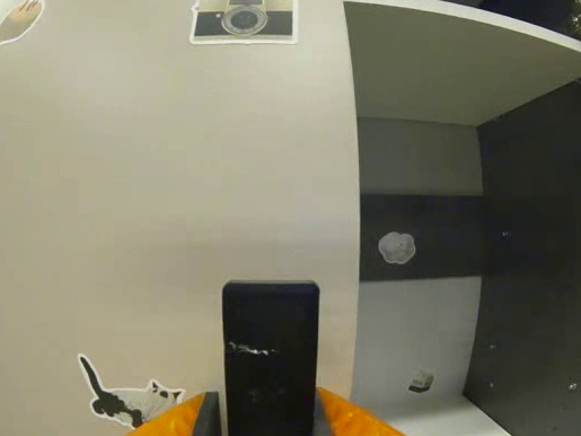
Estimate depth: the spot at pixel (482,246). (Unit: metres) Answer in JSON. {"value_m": 0.489}
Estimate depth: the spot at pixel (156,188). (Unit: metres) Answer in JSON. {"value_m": 0.143}
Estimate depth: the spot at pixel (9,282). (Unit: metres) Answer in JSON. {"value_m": 0.139}
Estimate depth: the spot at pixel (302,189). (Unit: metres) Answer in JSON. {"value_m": 0.146}
